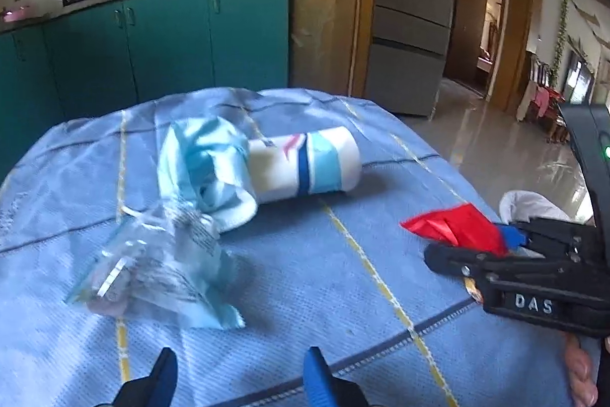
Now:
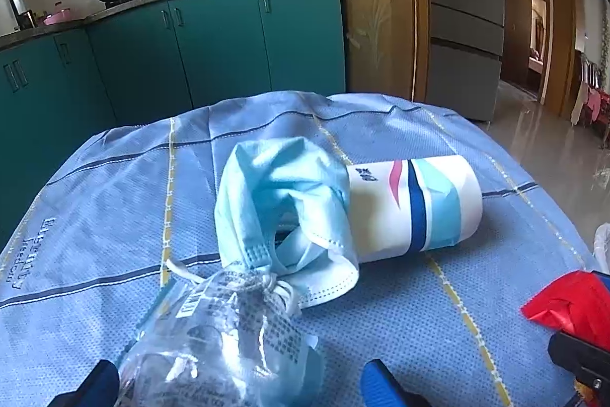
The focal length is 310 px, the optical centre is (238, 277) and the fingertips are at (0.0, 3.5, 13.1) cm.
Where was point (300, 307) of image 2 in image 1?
[218, 231]
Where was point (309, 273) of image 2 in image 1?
[224, 210]
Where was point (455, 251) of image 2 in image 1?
[346, 198]
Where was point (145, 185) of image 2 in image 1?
[102, 163]
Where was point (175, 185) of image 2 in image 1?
[127, 162]
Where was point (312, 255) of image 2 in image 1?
[226, 196]
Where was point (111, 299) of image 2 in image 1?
[78, 242]
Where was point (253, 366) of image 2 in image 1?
[183, 257]
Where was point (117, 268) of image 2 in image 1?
[82, 221]
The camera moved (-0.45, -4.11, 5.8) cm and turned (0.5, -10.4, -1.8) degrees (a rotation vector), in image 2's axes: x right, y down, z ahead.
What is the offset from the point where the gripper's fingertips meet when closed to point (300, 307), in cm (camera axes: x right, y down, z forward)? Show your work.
In image 1: (218, 231)
Lens distortion: small
Without the rotation = (218, 231) rotated by (-0.5, 10.4, 1.8) degrees = (276, 234)
Parallax in y = 234 - 307 = -73 px
Pixels from centre = 234 - 277 = -43 px
Depth = (focal length * move down - pixels from centre * move ahead) / parallax = (310 * (-4.11) - (-43) * 5.8) / (-73) = (-1274.1 - (-249.4)) / (-73) = -1024.7 / (-73) = 14.0 cm
Right of the camera = (x - centre x) * depth / focal length = (300 - 238) * 14.0 / 310 = 2.8 cm
Down from the camera = (y - centre y) * depth / focal length = (307 - 277) * 14.0 / 310 = 1.4 cm
Offset = (right, down, depth) - fingertips = (2.8, 1.4, 14.0) - (0.0, 3.5, 13.1) = (2.8, -2.1, 0.9) cm
Between the fingers? no
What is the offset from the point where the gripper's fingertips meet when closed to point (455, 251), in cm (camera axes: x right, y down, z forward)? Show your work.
In image 1: (346, 198)
Lens distortion: significant, but it mostly cancels in the depth
Without the rotation = (346, 198) rotated by (-0.5, 10.4, 1.8) degrees = (417, 199)
Parallax in y = 199 - 251 = -52 px
Pixels from centre = 199 - 277 = -78 px
Depth = (focal length * move down - pixels from centre * move ahead) / parallax = (310 * (-4.11) - (-78) * 5.8) / (-52) = (-1274.1 - (-452.4)) / (-52) = -821.7 / (-52) = 15.8 cm
Right of the camera ~ 13.6 cm
Down from the camera ~ -1.6 cm
Offset = (right, down, depth) - fingertips = (13.6, -1.6, 15.8) - (0.0, 3.5, 13.1) = (13.6, -5.1, 2.7) cm
Between the fingers? no
